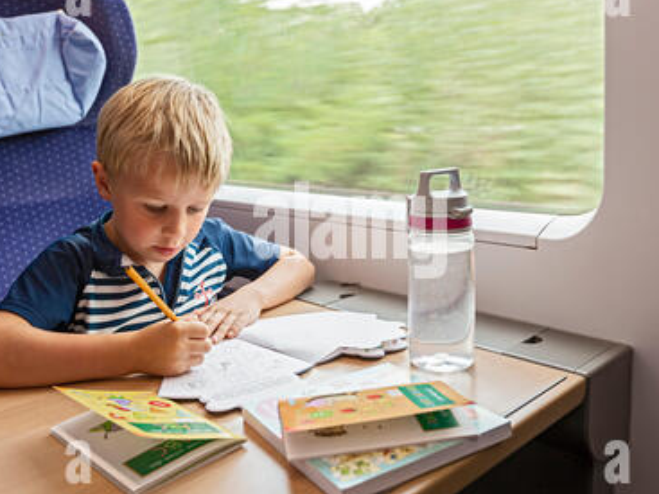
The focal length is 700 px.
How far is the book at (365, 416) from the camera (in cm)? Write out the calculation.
Edges: (281, 431), (473, 405)
True size: about 20.7 cm
Apparent size = sqrt((473 - 281)^2 + (431 - 405)^2) = 194 px
Depth = focal length * true size / apparent size = 700 * 20.7 / 194 = 74.7 cm
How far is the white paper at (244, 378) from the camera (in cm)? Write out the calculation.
Edges: (159, 395), (311, 365)
True size: about 21.3 cm
Apparent size = sqrt((311 - 159)^2 + (395 - 365)^2) = 155 px
Depth = focal length * true size / apparent size = 700 * 21.3 / 155 = 96.2 cm
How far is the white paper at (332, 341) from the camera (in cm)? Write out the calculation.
Edges: (237, 338), (402, 322)
True size: about 26.2 cm
Apparent size = sqrt((402 - 237)^2 + (338 - 322)^2) = 166 px
Depth = focal length * true size / apparent size = 700 * 26.2 / 166 = 110.5 cm
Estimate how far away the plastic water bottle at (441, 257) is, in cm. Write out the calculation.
Edges: (441, 168), (441, 372)
True size: about 30.1 cm
Apparent size = 372 - 168 = 204 px
Depth = focal length * true size / apparent size = 700 * 30.1 / 204 = 103.3 cm
